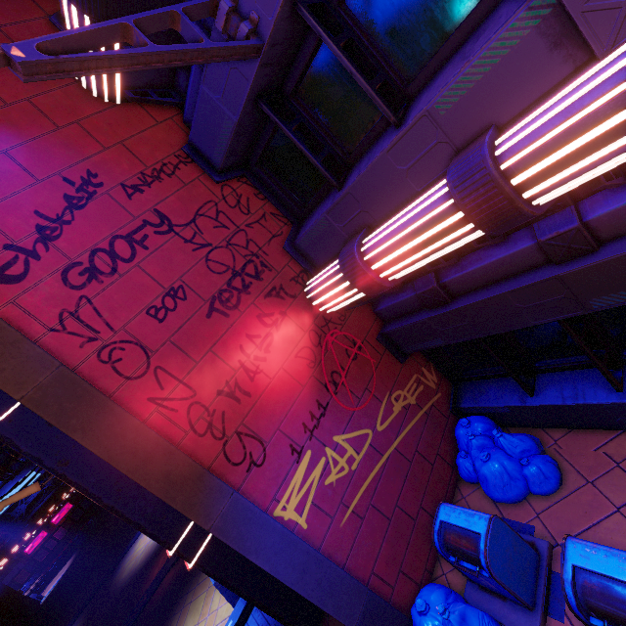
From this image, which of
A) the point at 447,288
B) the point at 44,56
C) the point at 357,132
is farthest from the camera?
the point at 447,288

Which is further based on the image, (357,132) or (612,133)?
(357,132)

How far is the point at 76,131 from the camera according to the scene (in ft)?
14.4

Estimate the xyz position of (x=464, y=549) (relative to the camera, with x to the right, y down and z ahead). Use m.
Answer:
(1.99, 3.11, 4.12)

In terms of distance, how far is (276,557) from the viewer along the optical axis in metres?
3.98

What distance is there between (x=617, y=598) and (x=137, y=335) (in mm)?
5676

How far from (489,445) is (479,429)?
0.36 m

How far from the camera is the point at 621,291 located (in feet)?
11.0

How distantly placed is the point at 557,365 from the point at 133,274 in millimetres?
6652

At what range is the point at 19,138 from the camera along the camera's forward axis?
400cm

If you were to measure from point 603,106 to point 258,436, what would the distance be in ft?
15.7

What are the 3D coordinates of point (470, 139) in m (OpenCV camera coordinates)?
(1.55, -1.70, 3.07)

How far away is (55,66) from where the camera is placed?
2.33 m

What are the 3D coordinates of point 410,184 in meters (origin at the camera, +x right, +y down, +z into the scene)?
(1.15, -1.52, 3.70)

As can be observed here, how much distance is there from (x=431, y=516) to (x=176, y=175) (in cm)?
718

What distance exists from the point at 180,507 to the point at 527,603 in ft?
14.6

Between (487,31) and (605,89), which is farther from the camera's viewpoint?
(487,31)

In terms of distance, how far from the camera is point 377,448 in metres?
5.36

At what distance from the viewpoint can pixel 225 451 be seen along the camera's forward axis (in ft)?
13.7

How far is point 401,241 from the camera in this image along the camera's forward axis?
12.0 ft

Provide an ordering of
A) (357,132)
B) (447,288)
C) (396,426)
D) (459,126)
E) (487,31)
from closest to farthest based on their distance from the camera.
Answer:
1. (487,31)
2. (459,126)
3. (357,132)
4. (447,288)
5. (396,426)

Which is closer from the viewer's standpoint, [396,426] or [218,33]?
[218,33]

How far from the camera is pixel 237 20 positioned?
3312 millimetres
